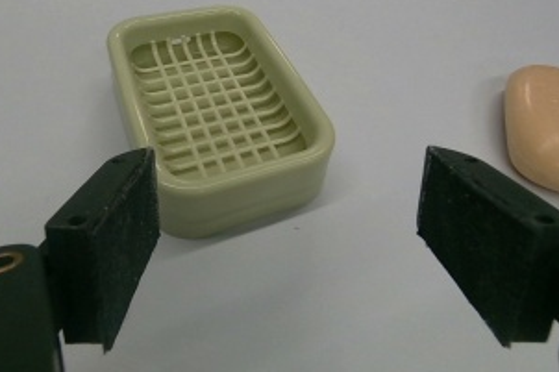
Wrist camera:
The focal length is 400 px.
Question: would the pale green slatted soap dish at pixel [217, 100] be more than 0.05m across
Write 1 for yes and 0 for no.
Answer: 1

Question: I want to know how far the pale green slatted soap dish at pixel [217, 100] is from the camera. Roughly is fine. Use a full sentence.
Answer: Relative to the camera, the pale green slatted soap dish at pixel [217, 100] sits at a depth of 8in.

